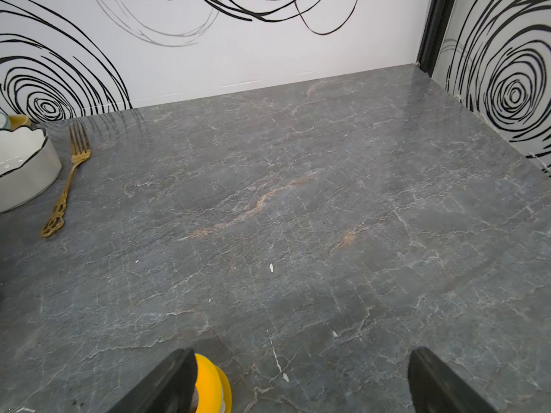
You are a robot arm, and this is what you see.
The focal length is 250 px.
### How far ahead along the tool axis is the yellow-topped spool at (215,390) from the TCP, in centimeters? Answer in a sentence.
The remaining forward travel before the fingers are even with the yellow-topped spool at (215,390) is 3.7 cm.

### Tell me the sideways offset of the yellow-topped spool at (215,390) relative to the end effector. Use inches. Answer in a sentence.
The side offset from the fingertips to the yellow-topped spool at (215,390) works out to 2.2 in left.

